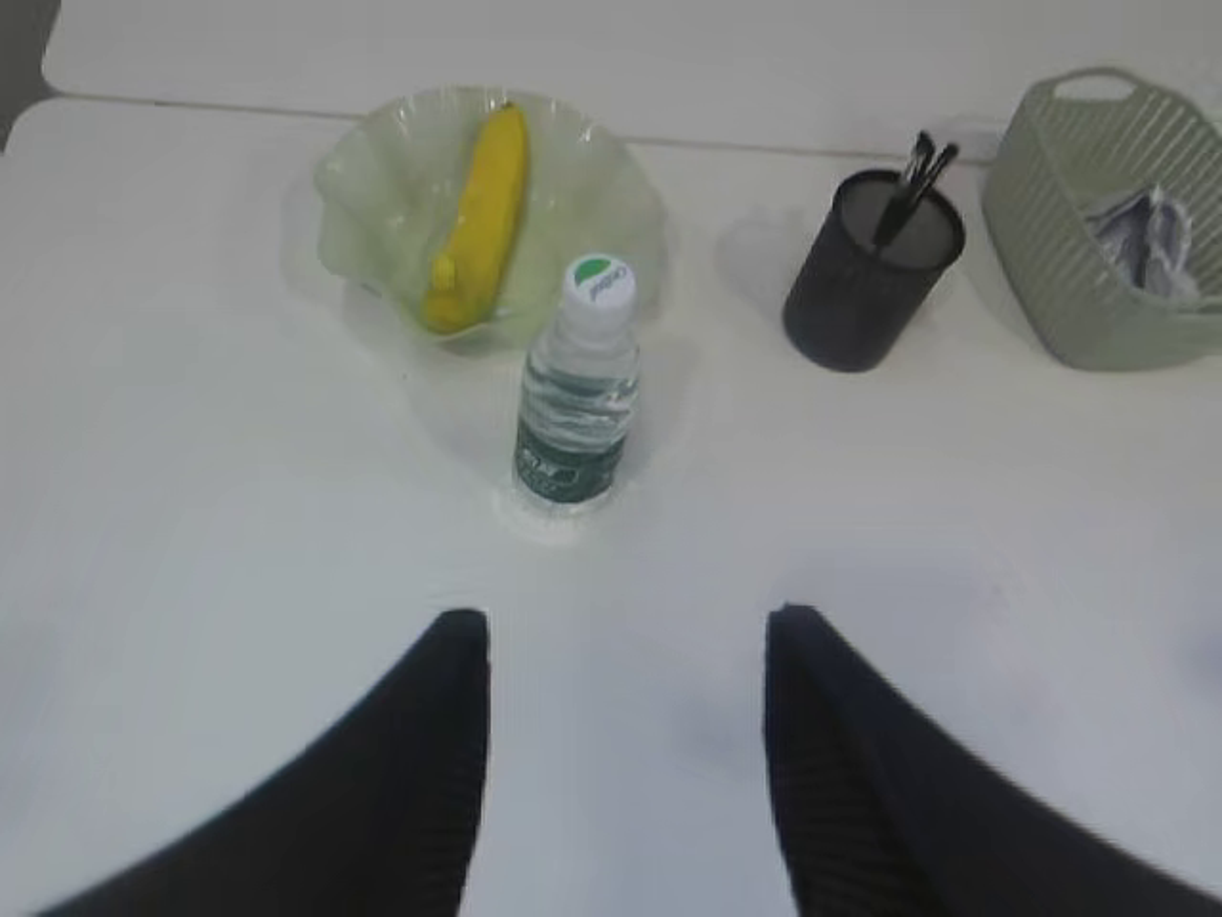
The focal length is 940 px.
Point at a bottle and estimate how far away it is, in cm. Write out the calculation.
Pixel: (583, 363)
Endpoints: (523, 374), (637, 388)
Span in the image = √((637 - 523)² + (388 - 374)²) = 115 px
True span ≈ 5.7 cm
Depth = focal length · true span / span in the image = 940 · 5.7 / 115 = 46.6 cm
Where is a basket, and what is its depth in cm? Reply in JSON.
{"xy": [1072, 151], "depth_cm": 74.5}
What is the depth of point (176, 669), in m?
0.469
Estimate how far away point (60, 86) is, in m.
0.665
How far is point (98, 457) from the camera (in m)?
0.523
